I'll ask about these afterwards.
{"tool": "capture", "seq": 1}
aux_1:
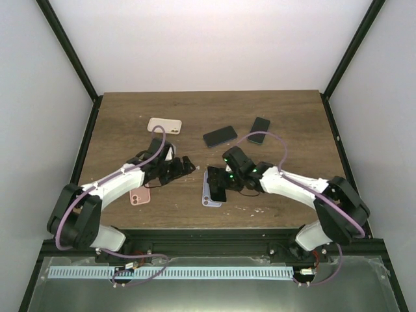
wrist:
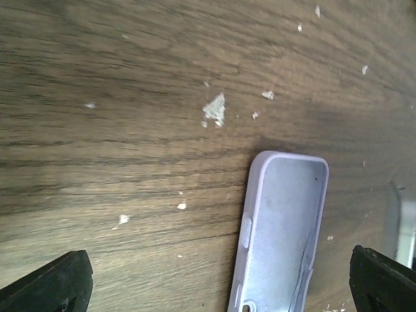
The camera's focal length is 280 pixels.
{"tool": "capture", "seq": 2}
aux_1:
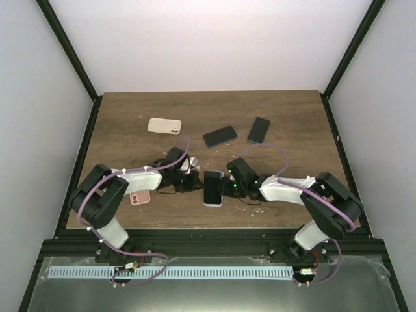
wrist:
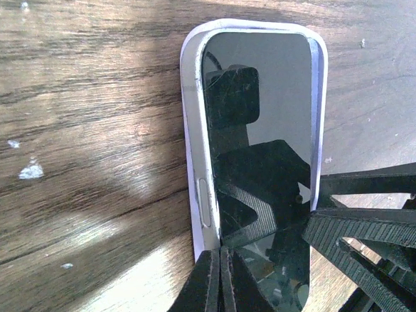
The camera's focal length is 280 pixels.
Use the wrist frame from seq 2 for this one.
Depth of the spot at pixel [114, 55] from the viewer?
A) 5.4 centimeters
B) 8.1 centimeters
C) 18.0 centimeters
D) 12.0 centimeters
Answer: B)
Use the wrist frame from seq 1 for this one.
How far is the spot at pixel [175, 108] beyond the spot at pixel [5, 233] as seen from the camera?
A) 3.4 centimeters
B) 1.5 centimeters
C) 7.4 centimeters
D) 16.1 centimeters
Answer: A)
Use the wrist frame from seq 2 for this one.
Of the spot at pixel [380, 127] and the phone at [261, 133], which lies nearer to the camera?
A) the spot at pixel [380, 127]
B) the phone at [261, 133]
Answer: B)
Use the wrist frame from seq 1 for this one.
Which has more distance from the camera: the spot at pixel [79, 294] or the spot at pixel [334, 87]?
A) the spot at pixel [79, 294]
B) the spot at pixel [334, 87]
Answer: B)
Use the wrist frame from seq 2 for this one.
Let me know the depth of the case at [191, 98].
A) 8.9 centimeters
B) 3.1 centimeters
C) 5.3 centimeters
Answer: A)
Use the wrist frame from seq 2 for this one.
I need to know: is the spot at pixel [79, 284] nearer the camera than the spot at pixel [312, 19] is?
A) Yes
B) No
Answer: A)
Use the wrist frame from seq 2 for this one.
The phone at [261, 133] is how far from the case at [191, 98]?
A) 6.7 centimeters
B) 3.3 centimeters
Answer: B)
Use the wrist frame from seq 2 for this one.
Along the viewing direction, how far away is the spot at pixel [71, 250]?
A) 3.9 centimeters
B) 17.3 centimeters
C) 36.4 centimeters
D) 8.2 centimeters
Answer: D)
